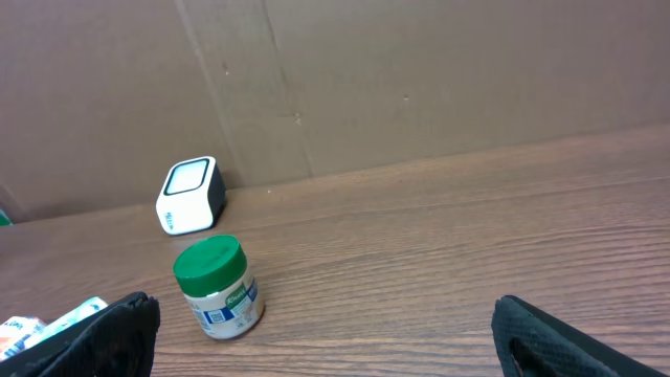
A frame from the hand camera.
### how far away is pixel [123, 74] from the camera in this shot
62.2cm

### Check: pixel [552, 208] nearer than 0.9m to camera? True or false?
true

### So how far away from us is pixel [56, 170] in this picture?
75.5cm

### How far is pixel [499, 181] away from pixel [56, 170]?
90.1cm

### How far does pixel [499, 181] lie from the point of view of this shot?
48.1cm

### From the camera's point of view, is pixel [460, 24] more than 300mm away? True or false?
true

